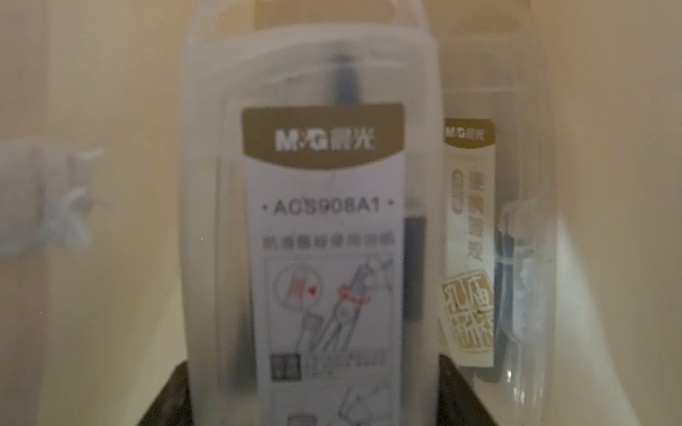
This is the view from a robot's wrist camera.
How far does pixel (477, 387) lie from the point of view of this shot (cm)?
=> Roughly 16.6 centimetres from the viewpoint.
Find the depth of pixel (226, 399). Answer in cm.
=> I'd estimate 7.6 centimetres.
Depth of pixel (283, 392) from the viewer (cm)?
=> 7.3 centimetres from the camera.
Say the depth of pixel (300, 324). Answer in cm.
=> About 7.0 centimetres from the camera.
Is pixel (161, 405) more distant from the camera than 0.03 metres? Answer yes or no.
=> yes
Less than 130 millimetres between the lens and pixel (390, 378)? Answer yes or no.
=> yes
